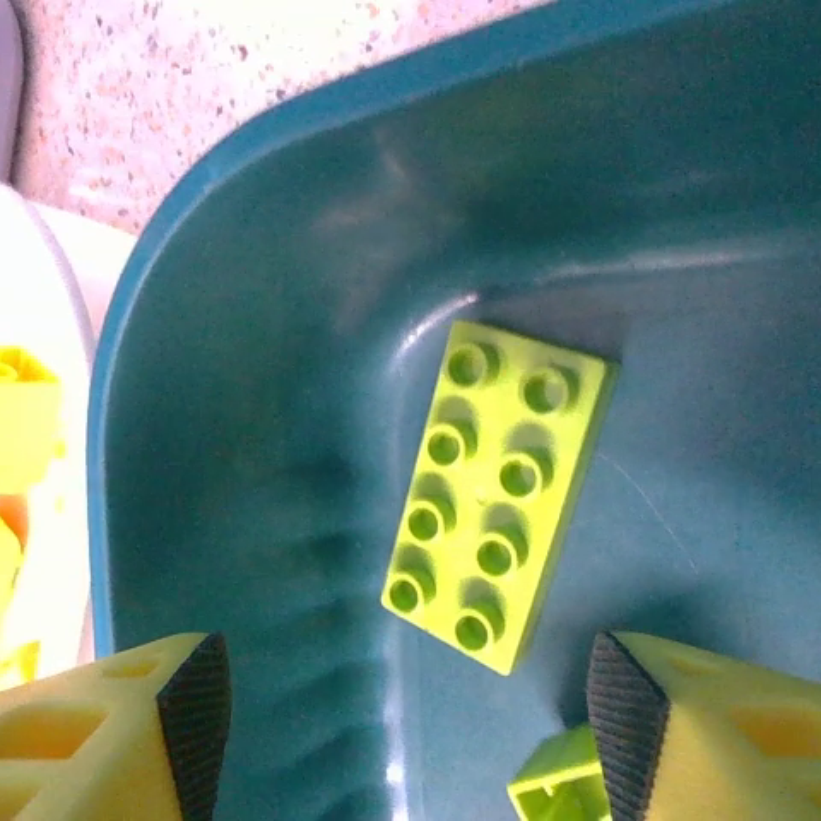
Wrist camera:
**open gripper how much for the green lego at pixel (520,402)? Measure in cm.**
about 3.1 cm

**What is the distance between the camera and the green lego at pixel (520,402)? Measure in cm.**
about 12.2 cm

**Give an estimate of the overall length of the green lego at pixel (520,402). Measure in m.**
about 0.062 m

